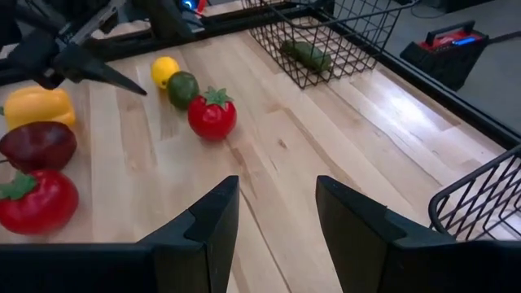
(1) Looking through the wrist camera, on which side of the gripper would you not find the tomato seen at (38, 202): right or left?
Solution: right
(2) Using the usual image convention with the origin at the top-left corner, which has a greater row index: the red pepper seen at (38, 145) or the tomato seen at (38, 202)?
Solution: the tomato
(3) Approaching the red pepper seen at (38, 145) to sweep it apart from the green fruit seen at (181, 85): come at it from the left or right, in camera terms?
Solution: right
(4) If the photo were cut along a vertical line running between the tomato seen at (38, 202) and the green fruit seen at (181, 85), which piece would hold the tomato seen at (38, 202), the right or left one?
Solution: left
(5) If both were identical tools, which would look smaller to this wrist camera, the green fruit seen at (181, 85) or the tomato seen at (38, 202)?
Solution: the green fruit
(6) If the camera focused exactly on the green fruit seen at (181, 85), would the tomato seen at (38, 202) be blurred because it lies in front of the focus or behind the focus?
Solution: in front of the focus
